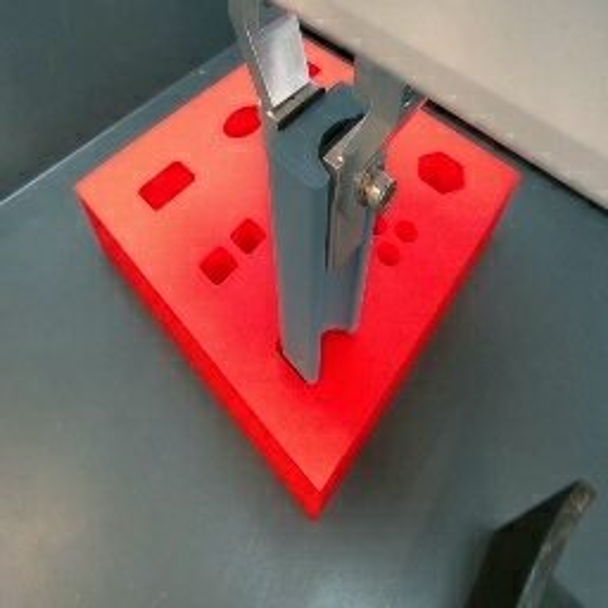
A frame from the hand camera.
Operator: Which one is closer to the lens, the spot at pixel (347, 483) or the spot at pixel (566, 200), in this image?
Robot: the spot at pixel (347, 483)
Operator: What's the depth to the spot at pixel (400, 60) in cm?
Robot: roughly 7.3 centimetres
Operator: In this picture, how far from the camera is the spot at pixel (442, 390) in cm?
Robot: roughly 24.5 centimetres
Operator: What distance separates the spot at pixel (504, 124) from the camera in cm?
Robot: roughly 6.5 centimetres
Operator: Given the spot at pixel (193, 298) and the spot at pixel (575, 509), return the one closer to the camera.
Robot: the spot at pixel (575, 509)
